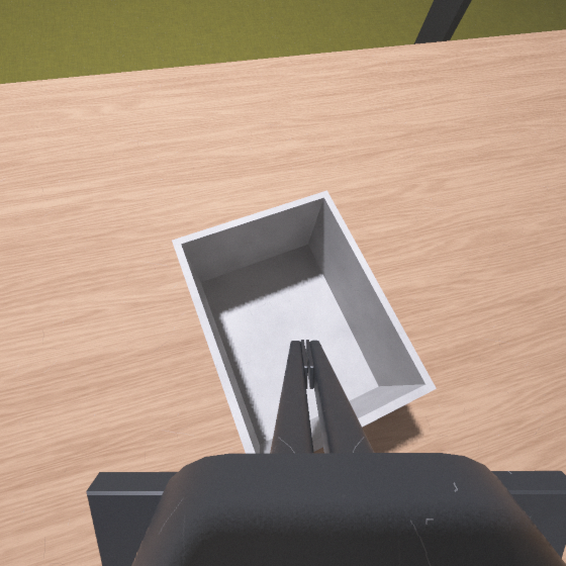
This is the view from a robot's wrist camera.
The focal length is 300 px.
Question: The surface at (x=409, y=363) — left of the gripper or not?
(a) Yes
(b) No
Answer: b

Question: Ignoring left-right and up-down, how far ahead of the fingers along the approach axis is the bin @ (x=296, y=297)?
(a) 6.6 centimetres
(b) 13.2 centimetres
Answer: b

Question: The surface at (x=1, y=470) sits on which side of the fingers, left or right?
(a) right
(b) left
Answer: b

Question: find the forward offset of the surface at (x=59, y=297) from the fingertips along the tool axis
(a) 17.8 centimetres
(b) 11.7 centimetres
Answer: b

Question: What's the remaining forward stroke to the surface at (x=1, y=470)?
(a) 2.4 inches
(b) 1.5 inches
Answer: b

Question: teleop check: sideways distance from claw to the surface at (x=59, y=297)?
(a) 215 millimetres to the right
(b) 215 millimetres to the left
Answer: b

